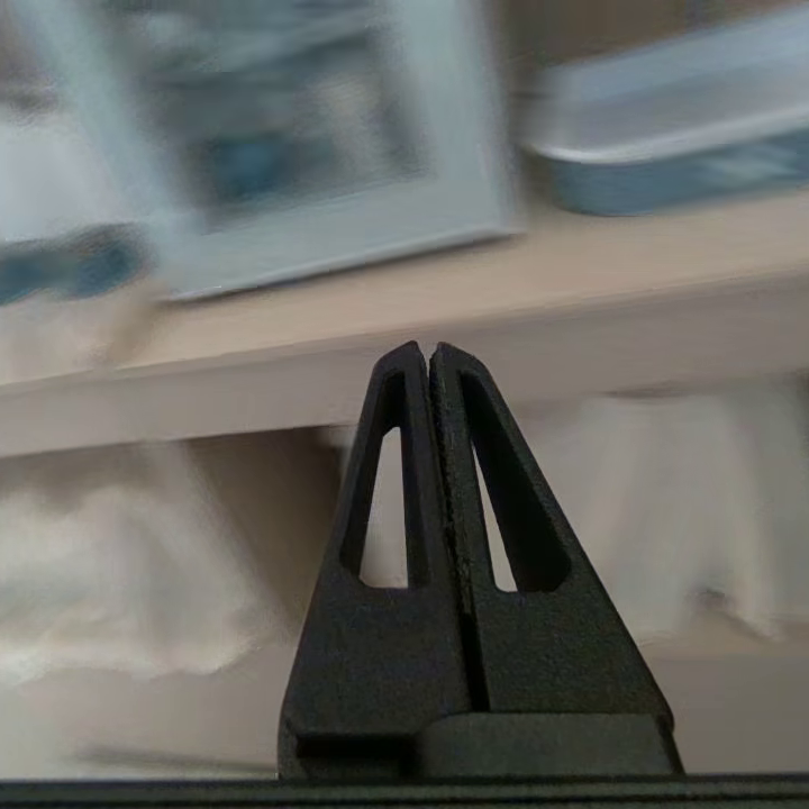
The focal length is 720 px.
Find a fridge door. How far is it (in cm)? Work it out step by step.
Position in the image: (321, 237)
Edges: (102, 150), (509, 150)
Span in the image = 509 - 102 = 407 px
Actual span ≈ 38.9 cm
Depth = focal length × actual span / span in the image = 720 × 38.9 / 407 = 68.8 cm
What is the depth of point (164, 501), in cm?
105.6
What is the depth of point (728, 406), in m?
0.717
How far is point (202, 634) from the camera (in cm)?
107.4
